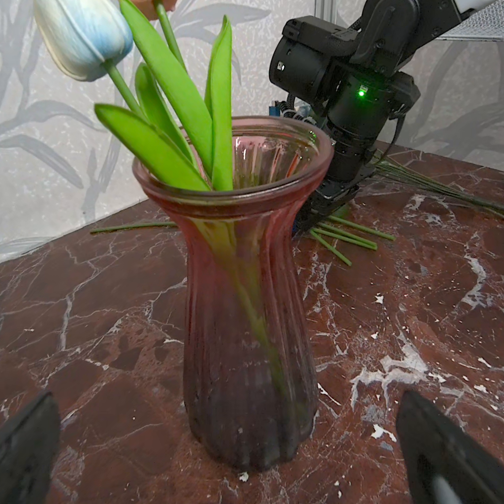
From the hand's current position, the blue tulip is to the left.
Only counting the approach direction, the vase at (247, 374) is forward of the fingertip plane by 8.1 cm.
Relative to the gripper, the vase is on the right.
The forward distance from the fingertips along the gripper's axis to the thin green tulip stem at (159, 6) is 14.1 cm.
